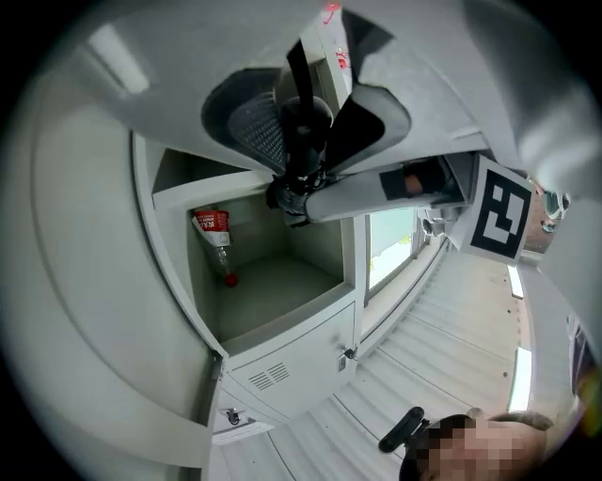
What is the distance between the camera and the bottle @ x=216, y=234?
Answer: Approximately 31.0 centimetres
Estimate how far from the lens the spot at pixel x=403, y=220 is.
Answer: Approximately 192.5 centimetres
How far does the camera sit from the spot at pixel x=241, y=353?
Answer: Approximately 16.1 centimetres
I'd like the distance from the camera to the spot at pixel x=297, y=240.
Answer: Approximately 48.6 centimetres
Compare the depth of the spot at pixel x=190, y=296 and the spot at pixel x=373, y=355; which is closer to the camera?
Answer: The spot at pixel x=190, y=296
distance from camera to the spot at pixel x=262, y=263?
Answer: Approximately 51.4 centimetres
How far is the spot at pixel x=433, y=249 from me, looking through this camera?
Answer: Approximately 242.0 centimetres
